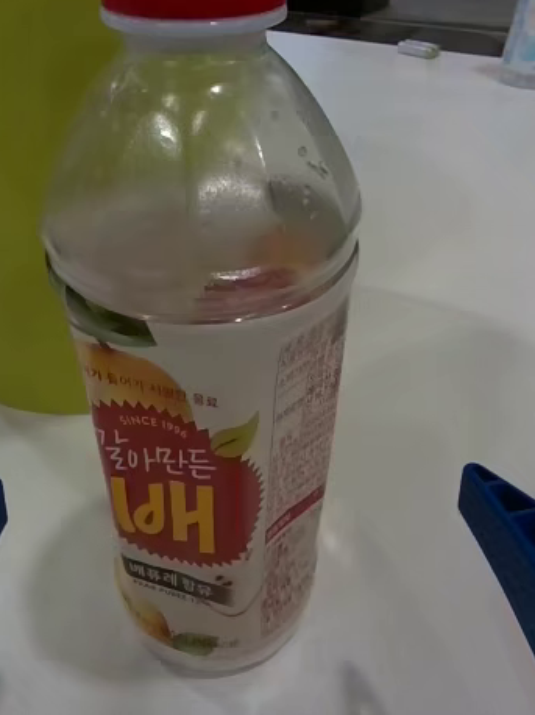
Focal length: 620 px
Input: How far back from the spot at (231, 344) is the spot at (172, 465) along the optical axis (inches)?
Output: Approximately 1.1 inches
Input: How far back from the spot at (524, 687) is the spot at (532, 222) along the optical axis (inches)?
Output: Approximately 9.3 inches
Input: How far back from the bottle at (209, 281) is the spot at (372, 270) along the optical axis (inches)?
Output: Approximately 11.0 inches
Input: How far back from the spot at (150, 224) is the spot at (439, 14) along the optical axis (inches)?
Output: Approximately 161.1 inches
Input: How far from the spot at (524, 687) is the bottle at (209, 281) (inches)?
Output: Approximately 7.1 inches
